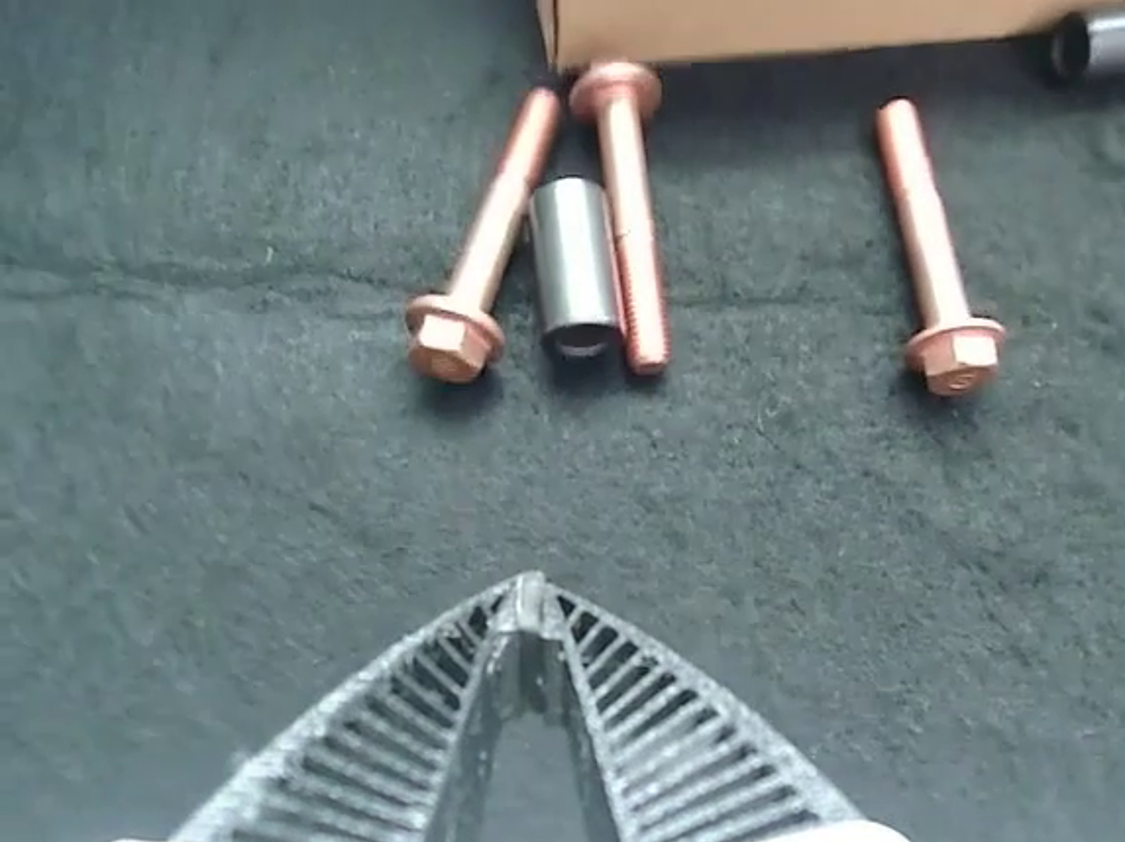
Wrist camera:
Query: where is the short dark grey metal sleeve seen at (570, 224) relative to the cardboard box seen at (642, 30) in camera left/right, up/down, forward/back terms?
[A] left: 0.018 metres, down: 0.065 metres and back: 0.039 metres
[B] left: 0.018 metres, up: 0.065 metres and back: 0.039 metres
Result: [A]
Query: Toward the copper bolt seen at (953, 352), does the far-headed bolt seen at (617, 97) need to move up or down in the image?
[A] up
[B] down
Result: [B]
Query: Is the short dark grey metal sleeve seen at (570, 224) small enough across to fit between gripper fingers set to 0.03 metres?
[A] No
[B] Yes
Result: [B]
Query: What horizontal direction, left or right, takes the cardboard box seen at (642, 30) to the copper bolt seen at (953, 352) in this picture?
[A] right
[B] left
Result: [A]
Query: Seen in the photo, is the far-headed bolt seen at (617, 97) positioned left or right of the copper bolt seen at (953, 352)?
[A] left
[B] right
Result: [A]
